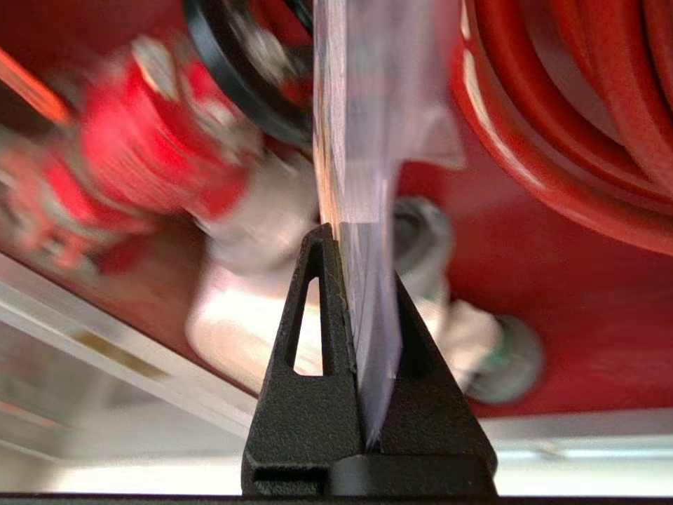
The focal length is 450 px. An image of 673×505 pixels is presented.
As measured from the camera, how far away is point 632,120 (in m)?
0.20

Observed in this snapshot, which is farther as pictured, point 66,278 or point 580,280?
point 580,280

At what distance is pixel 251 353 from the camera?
1.467ft

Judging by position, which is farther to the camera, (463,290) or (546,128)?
(463,290)

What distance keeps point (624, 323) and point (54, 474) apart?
114.7 centimetres

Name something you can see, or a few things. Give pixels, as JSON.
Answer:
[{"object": "card", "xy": [359, 140]}]

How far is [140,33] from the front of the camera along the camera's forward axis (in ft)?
1.03

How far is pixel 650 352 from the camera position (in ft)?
1.55

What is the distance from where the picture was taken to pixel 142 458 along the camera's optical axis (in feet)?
2.59

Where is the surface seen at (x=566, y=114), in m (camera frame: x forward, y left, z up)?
(0.251, -0.121, 0.073)

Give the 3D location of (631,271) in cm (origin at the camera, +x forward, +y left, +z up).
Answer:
(47.9, -29.4, -1.9)

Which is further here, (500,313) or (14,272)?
(500,313)

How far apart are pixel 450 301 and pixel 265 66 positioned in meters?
0.38

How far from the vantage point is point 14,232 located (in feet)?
1.11

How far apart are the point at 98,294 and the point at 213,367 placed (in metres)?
0.14

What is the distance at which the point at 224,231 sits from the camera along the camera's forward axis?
1.053 ft

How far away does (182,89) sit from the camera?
259 mm

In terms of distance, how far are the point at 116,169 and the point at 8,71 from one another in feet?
0.24
